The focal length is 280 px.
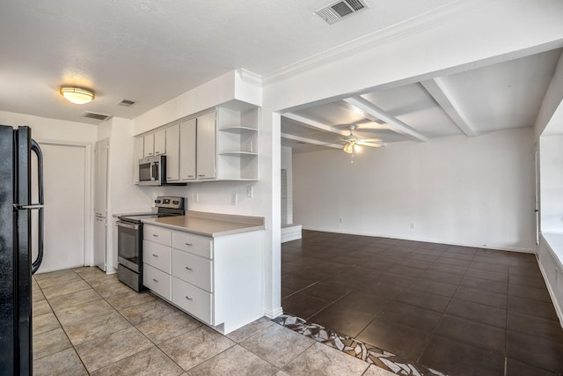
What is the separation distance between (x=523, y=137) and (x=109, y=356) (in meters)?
7.17

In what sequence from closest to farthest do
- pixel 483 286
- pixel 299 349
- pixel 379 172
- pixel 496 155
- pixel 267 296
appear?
pixel 299 349
pixel 267 296
pixel 483 286
pixel 496 155
pixel 379 172

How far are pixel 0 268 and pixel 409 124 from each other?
544 centimetres

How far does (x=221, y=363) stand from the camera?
6.75ft

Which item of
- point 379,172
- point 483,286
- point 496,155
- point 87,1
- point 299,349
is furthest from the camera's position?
point 379,172

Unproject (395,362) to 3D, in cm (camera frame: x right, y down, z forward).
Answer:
(83, 126, 206)

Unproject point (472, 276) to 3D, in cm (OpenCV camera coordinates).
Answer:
(271, 126, 403)

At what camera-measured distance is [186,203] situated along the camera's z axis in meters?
4.10

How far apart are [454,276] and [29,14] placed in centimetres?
520

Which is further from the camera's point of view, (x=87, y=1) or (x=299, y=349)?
(x=299, y=349)

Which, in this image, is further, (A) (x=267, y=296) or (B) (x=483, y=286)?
(B) (x=483, y=286)

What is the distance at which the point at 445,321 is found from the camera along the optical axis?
8.81 ft

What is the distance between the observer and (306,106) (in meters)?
2.66

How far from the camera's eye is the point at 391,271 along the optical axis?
4.27 metres

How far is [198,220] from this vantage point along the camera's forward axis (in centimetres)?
343

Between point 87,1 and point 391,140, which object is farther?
point 391,140

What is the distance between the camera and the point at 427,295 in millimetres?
3338

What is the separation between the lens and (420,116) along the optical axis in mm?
4543

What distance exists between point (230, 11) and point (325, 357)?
98.1 inches

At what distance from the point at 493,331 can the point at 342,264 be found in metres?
2.34

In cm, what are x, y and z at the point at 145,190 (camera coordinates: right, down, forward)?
(-225, 4, 471)

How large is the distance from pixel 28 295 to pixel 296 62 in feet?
7.85

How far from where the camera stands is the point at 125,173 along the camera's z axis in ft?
14.6
